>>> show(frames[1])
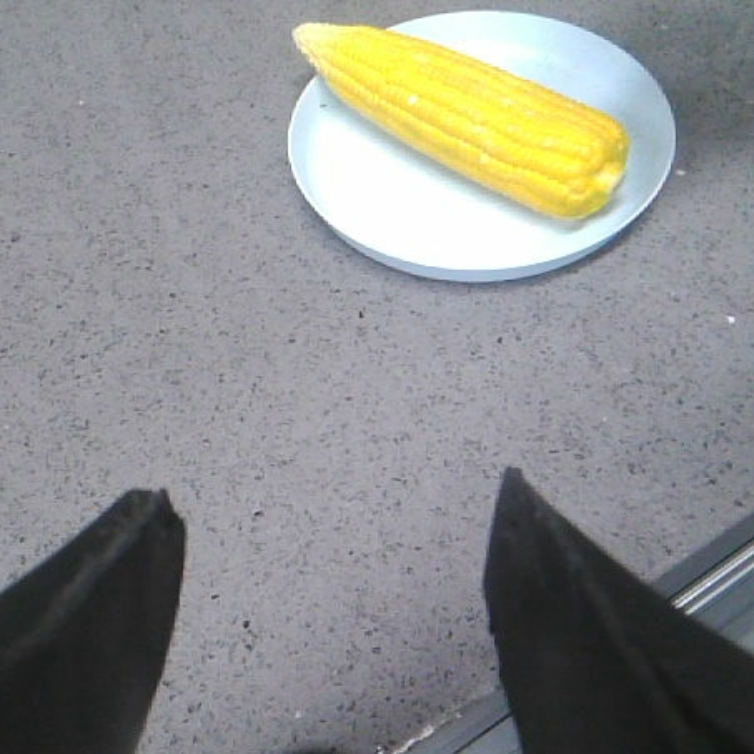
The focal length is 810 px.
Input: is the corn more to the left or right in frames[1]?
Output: right
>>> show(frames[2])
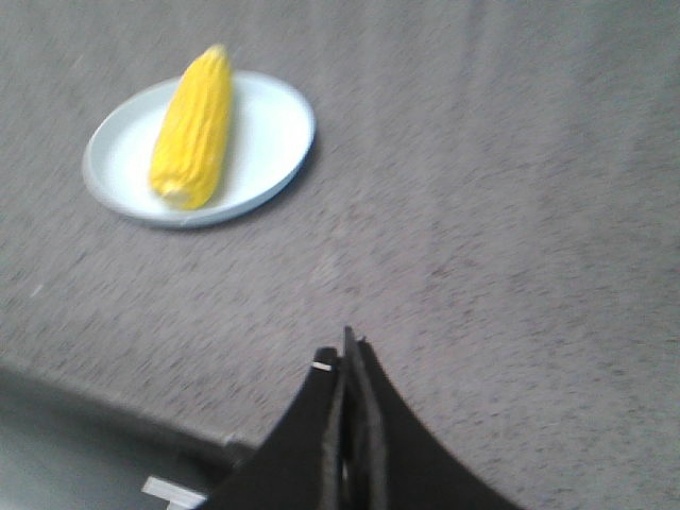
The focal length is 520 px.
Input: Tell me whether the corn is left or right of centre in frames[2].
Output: left
